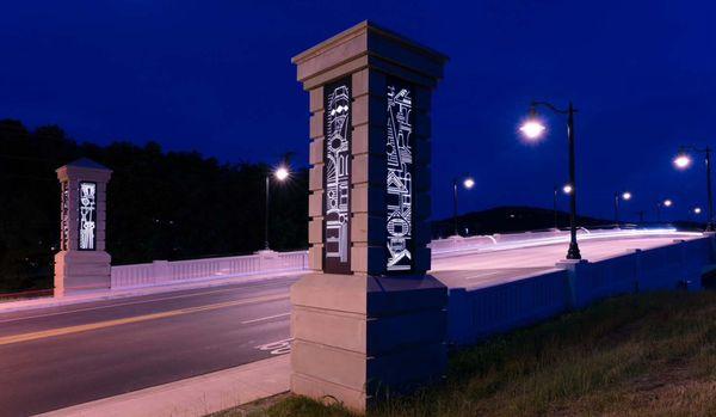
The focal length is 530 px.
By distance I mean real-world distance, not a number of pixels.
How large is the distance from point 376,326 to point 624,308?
8152 millimetres

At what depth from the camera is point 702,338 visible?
8375 millimetres

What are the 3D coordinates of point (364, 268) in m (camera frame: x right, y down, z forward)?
(0.08, 0.77, 6.78)

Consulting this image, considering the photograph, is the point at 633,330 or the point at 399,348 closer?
the point at 399,348

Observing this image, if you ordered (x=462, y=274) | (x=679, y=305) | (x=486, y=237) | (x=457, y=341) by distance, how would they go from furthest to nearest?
(x=486, y=237), (x=462, y=274), (x=679, y=305), (x=457, y=341)

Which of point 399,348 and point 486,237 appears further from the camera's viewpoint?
point 486,237

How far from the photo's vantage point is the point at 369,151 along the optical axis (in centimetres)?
678

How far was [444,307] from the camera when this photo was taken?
761 centimetres

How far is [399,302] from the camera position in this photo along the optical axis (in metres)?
6.79

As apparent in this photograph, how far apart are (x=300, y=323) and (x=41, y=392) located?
4506 mm

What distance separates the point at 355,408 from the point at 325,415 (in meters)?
0.38

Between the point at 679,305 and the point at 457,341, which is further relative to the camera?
the point at 679,305

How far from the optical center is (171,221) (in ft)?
142

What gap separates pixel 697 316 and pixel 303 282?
826 centimetres

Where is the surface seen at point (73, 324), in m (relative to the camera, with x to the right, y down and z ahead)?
(-7.97, 3.24, 14.73)

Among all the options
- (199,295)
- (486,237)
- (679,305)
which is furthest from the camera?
(486,237)

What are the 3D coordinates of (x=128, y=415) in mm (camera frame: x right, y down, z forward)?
(-3024, 2717, 6918)

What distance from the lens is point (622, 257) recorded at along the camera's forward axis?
55.0 feet

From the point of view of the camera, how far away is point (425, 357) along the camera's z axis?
7.22 meters

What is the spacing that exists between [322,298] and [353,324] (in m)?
0.69

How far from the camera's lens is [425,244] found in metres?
7.56

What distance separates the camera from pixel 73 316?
16.5 m

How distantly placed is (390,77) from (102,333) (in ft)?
33.6
